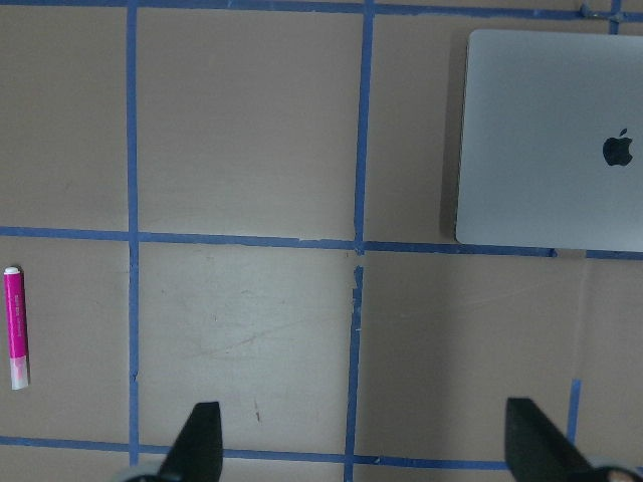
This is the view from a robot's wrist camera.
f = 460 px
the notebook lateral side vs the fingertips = right
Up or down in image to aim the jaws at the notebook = up
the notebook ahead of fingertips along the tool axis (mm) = 316
